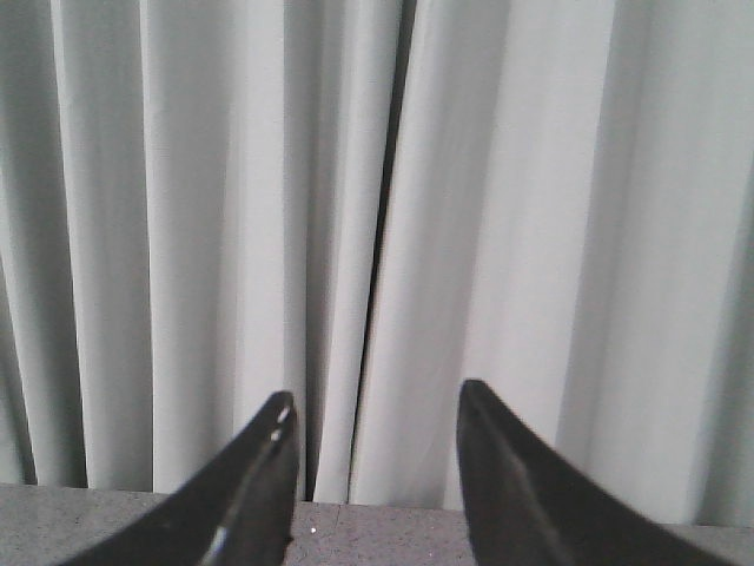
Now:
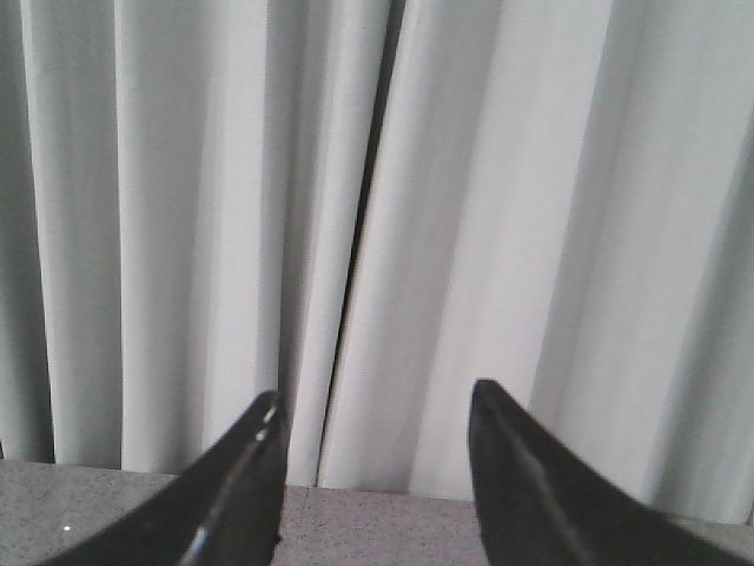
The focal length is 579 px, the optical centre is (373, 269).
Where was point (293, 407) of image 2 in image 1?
[322, 419]
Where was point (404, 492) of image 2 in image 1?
[438, 506]
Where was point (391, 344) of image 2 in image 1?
[418, 351]
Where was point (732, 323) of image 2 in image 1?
out of view
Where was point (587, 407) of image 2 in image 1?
[623, 411]
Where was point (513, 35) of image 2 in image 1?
[522, 37]
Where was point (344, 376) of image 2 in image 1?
[371, 385]
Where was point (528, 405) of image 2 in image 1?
[561, 408]
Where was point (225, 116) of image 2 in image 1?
[246, 130]
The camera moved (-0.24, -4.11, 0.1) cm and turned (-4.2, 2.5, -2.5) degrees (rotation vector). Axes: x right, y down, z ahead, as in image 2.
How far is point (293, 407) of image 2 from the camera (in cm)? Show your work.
Same point in image 1: (322, 419)
Lens distortion: small
With the camera's turn undone = (322, 419) rotated by (4.2, -2.5, 2.5) degrees = (292, 372)
Shift in y = 372 - 407 = -35 px
Pixels from centre = 372 - 269 = 103 px
Depth = (focal length · move down - pixels from centre · move ahead) / shift = (579 · (-4.11) - 103 · 0.1) / (-35) = (-2379.69 - 10.3) / (-35) = -2389.99 / (-35) = 68.3 cm
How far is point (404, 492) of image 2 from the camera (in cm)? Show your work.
Same point in image 1: (438, 506)
Lens distortion: small
With the camera's turn undone = (438, 506) rotated by (4.2, -2.5, 2.5) degrees = (402, 459)
Shift in y = 459 - 492 = -33 px
Pixels from centre = 459 - 269 = 190 px
Depth = (focal length · move down - pixels from centre · move ahead) / shift = (579 · (-4.11) - 190 · 0.1) / (-33) = (-2379.69 - 19) / (-33) = -2398.69 / (-33) = 72.7 cm
